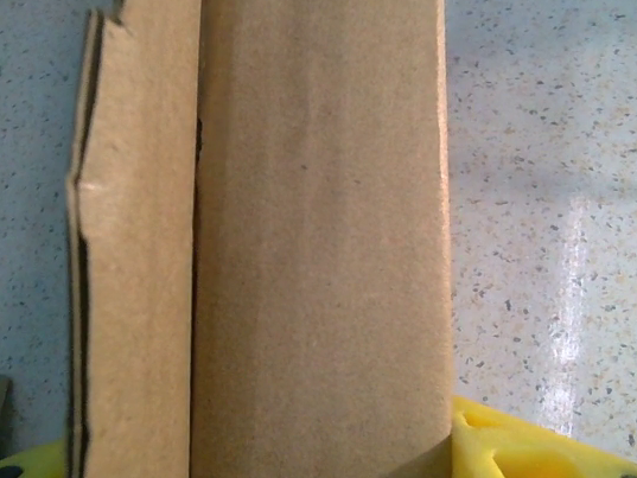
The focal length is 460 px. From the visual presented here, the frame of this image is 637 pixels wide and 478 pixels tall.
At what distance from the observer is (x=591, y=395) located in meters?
0.228

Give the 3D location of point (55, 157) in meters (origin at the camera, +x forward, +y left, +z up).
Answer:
(0.270, 0.156, 0.048)

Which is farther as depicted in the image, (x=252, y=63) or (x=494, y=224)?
(x=494, y=224)

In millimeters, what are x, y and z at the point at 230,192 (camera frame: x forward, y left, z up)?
(73, 14, 7)

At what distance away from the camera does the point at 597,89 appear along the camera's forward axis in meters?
0.258

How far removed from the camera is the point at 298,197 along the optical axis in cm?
7.4

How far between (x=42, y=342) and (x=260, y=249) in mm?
235

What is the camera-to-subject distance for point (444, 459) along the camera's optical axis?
72 millimetres

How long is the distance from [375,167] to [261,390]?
3.9cm

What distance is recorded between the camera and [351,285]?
0.072 meters

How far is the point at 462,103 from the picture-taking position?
261mm

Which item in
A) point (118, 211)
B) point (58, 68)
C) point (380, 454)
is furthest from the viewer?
point (58, 68)

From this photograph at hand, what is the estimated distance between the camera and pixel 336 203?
0.074 metres

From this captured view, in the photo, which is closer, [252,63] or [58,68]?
[252,63]

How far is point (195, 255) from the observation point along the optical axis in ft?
0.235

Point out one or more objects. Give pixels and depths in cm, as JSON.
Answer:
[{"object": "table", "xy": [578, 268], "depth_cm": 24.0}]

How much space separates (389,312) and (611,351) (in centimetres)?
21.5
